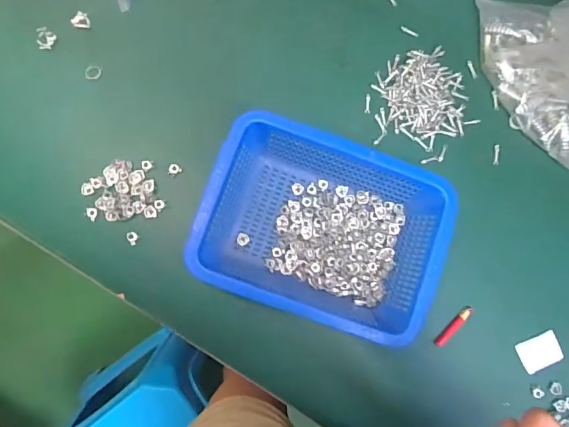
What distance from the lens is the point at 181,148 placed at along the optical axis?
57.3 cm

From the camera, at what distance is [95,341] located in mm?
1141

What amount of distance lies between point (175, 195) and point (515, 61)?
46.8cm

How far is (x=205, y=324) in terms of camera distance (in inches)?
22.85

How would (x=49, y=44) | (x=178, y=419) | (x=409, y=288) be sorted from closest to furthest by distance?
(x=409, y=288) < (x=49, y=44) < (x=178, y=419)

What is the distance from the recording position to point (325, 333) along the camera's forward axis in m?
0.557

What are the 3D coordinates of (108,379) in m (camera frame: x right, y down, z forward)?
(-0.382, 0.360, 1.029)

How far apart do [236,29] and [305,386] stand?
46.0 centimetres

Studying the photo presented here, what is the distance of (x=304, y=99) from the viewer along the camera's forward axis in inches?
23.70

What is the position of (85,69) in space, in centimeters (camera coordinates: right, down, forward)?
(-24.7, -18.0, 57.3)

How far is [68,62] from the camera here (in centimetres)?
57.1

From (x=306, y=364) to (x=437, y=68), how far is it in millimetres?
413

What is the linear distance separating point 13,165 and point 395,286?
0.474 m

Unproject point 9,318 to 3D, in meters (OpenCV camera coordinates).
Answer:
(-0.670, 0.255, 1.153)

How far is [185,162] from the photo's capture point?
22.46 inches

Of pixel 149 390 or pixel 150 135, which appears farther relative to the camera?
pixel 149 390

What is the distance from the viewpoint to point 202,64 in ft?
1.943

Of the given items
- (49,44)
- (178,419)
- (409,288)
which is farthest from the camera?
(178,419)

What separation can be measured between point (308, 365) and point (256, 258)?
5.59 inches

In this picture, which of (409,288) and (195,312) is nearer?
(409,288)

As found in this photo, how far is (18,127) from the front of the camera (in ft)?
1.820

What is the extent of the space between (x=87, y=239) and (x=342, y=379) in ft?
1.133
